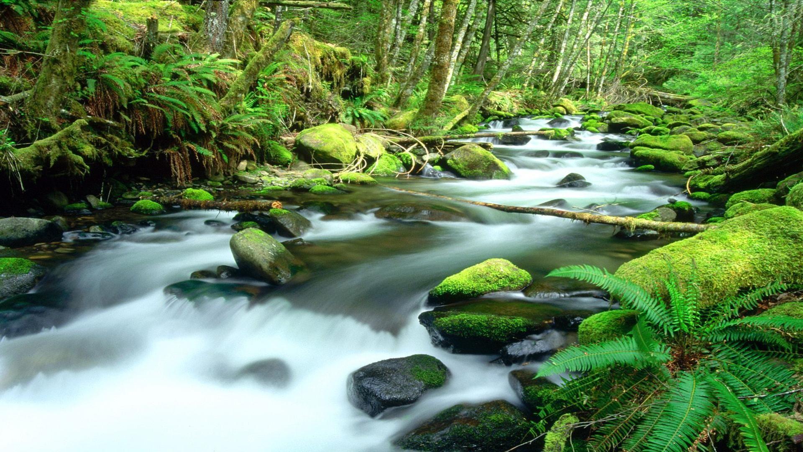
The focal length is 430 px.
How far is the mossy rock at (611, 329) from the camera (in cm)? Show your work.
Edges: (577, 331), (637, 320)
Real span ≈ 38.5 cm
Apparent span = √((637 - 577)² + (331 - 320)²) = 61 px
Depth = focal length · real span / apparent span = 430 · 38.5 / 61 = 271.4 cm
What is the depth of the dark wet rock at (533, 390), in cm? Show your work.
Edges: (509, 373), (555, 398)
Real span ≈ 34.7 cm
Apparent span = √((555 - 509)² + (398 - 373)²) = 52 px
Depth = focal length · real span / apparent span = 430 · 34.7 / 52 = 286.9 cm
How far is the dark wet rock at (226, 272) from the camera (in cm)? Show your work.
Edges: (215, 272), (240, 272)
Real span ≈ 27.5 cm
Apparent span = 240 - 215 = 25 px
Depth = focal length · real span / apparent span = 430 · 27.5 / 25 = 473.0 cm
